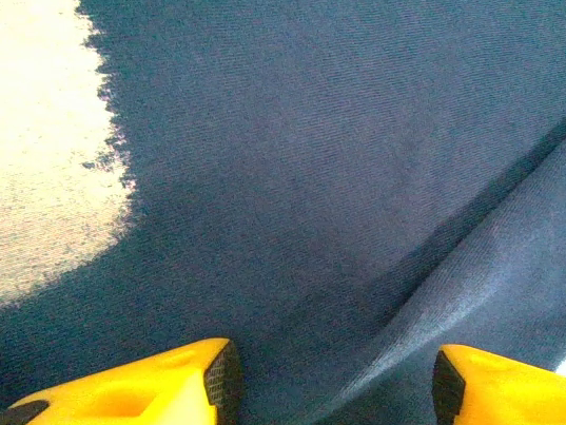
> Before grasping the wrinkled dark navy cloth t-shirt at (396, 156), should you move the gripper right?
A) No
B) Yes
B) Yes
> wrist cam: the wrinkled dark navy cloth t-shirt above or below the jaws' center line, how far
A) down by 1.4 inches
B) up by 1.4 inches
B) up by 1.4 inches
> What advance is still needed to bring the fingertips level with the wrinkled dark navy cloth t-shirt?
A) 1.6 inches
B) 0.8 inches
A) 1.6 inches
